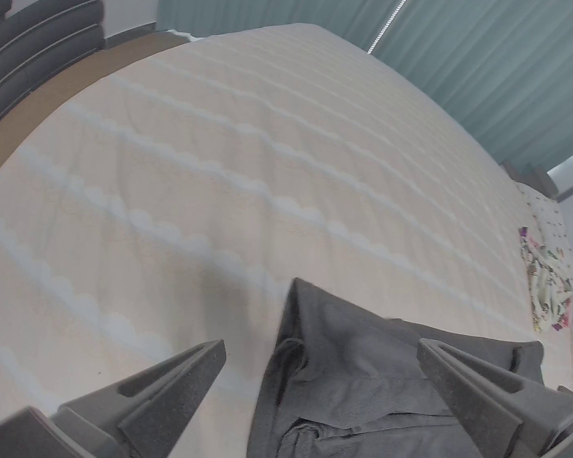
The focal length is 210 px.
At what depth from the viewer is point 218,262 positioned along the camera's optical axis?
6.03 inches

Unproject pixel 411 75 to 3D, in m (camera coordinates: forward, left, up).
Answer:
(1.011, -0.742, 0.998)

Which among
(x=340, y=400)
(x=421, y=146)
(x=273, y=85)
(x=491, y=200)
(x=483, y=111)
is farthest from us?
(x=483, y=111)

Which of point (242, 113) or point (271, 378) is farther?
point (242, 113)

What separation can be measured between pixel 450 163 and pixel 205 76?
565 mm

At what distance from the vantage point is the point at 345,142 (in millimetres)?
285

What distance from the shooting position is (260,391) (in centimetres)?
11.8

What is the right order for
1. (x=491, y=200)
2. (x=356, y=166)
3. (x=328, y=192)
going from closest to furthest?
(x=328, y=192)
(x=356, y=166)
(x=491, y=200)

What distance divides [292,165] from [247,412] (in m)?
0.22

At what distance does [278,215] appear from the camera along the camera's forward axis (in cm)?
18.7

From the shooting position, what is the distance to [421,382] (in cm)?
13.4

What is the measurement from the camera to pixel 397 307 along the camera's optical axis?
18.1 centimetres

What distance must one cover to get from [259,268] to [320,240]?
0.206 ft

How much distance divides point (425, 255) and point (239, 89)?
34.0 centimetres

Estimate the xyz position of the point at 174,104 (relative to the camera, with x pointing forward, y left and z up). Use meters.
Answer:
(0.218, 0.136, 0.146)

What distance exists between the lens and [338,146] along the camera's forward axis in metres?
0.27

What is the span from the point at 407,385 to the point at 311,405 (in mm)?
88

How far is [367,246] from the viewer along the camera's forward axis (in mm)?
205

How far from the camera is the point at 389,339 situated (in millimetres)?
143

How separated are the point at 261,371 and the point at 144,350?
0.256 feet

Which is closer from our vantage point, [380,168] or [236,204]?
[236,204]

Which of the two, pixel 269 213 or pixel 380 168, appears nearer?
pixel 269 213

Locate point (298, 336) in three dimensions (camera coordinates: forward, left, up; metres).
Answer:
(0.132, -0.006, -0.072)
